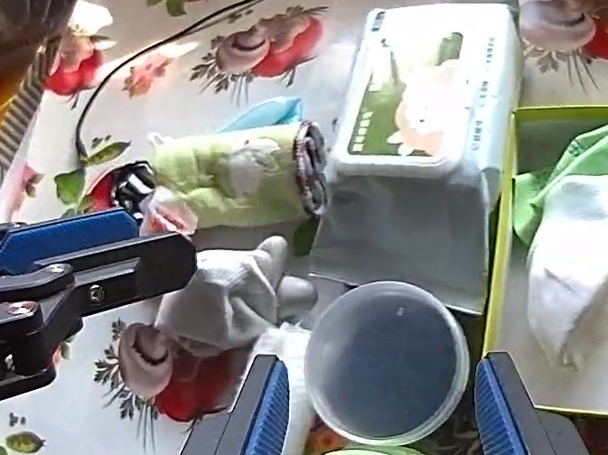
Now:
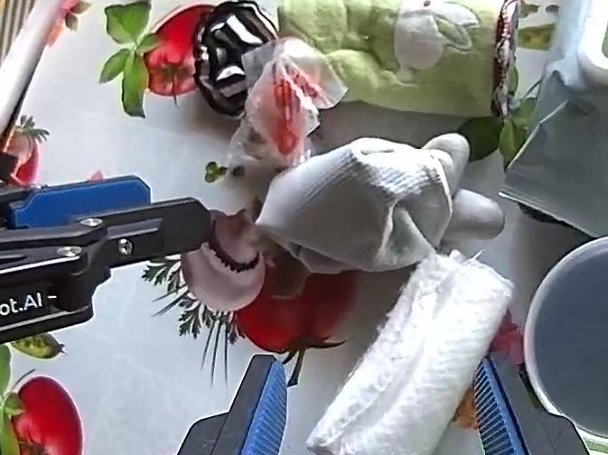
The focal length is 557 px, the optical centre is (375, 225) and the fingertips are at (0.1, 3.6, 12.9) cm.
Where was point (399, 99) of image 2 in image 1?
[244, 218]
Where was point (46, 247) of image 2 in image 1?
out of view
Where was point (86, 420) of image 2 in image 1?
out of view
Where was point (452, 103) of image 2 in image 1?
[282, 213]
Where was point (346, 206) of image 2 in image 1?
[198, 301]
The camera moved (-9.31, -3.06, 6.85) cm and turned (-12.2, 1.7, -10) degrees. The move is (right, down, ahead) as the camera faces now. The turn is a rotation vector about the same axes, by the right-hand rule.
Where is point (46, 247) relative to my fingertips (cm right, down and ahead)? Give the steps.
Same point in image 1: out of view, so can't triangulate
Depth ≈ 12.8 cm
Right of the camera ≈ -8.7 cm
Down from the camera ≈ 0.6 cm
From the fingertips = (right, down, depth) - fingertips = (-8.7, 0.6, 12.8) - (0.1, 3.6, 12.9) = (-8.8, -3.0, -0.1) cm
Between the fingers? no
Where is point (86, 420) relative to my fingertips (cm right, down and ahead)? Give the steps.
Same point in image 1: out of view, so can't triangulate
Depth ≈ 27.4 cm
Right of the camera ≈ -16.6 cm
Down from the camera ≈ 11.2 cm
From the fingertips = (right, down, depth) - fingertips = (-16.6, 11.2, 27.4) - (0.1, 3.6, 12.9) = (-16.7, 7.6, 14.5) cm
Between the fingers? no
